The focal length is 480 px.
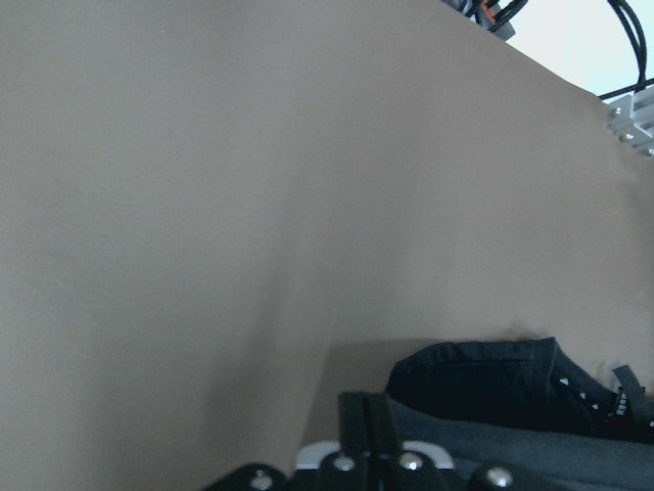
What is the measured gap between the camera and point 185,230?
26.7cm

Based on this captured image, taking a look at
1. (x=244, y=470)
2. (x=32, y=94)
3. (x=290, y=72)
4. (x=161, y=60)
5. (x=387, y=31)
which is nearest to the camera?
(x=244, y=470)

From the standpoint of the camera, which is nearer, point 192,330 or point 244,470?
point 244,470

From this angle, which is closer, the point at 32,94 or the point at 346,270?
the point at 32,94

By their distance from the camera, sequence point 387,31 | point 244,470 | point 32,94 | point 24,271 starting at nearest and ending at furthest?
point 244,470 → point 24,271 → point 32,94 → point 387,31

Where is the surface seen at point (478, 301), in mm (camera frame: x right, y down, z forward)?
(109, 38, 341)

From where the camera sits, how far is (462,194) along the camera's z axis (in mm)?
360

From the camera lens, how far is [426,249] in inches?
13.17

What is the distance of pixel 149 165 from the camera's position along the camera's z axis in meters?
0.266

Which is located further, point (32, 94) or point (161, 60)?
point (161, 60)

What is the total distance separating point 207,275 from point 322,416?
0.336 ft

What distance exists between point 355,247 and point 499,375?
0.425 feet

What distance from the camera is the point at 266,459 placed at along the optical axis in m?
0.250

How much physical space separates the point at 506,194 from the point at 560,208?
60mm

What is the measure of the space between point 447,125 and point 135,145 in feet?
0.746

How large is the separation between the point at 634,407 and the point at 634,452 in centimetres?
12.9

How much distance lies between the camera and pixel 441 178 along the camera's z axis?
35.5cm

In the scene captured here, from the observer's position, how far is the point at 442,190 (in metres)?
0.353

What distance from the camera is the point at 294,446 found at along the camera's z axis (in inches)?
10.17

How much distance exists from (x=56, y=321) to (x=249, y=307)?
0.315ft

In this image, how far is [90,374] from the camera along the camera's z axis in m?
0.228

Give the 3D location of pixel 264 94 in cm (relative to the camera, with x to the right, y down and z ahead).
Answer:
(-4.1, -9.9, 30.7)

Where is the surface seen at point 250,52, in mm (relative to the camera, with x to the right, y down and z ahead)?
(-50, -126, 308)
